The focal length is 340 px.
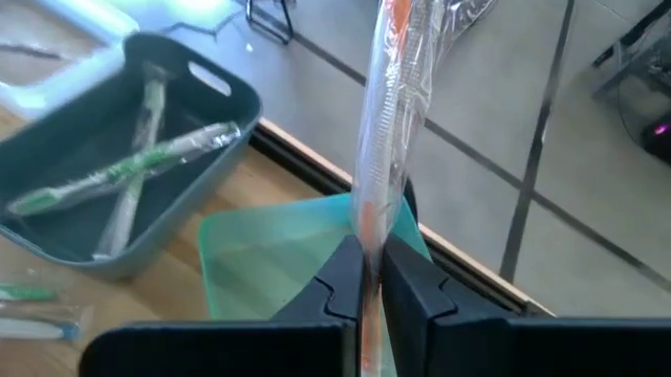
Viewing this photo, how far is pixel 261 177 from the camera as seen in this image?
1.188ft

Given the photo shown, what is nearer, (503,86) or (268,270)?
(268,270)

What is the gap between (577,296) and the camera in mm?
1576

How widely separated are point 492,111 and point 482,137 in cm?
29.5

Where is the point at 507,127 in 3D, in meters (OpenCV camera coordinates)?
(1.035, -0.381, 2.120)

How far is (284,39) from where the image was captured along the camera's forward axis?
5.956ft

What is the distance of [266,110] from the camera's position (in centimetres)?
154.7

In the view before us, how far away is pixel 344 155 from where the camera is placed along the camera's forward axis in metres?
1.560

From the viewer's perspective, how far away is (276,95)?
63.46 inches

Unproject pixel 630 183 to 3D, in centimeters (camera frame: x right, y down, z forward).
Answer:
(193.8, -2.8, 226.5)

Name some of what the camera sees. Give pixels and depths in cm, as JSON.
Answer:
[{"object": "teal bin", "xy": [273, 262], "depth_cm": 31.9}, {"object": "handle", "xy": [370, 225], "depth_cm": 9.7}]

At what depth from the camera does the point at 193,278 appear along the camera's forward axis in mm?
291

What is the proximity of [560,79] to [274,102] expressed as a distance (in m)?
2.408

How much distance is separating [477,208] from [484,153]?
16.04 inches

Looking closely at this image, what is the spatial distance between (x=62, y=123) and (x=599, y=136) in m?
3.037

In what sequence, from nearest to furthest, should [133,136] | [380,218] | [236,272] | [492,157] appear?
[380,218]
[236,272]
[133,136]
[492,157]

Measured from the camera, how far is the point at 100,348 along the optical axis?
0.112 ft
